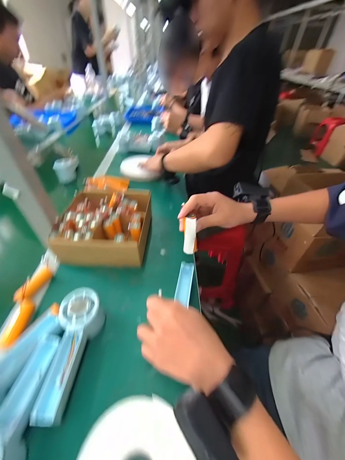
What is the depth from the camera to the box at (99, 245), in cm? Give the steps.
Opposite edges: (50, 234), (148, 234)
Actual size across the view: about 23.7 cm
Apparent size = 148 - 50 = 98 px
Focal length: about 190 px
Distance = focal length * actual size / apparent size = 190 * 23.7 / 98 = 45.9 cm
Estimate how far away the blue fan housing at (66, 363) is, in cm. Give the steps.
Opposite edges: (89, 287), (51, 426)
Actual size across the view: about 20.8 cm
Apparent size = sqrt((89 - 51)^2 + (426 - 287)^2) = 144 px
Distance = focal length * actual size / apparent size = 190 * 20.8 / 144 = 27.4 cm
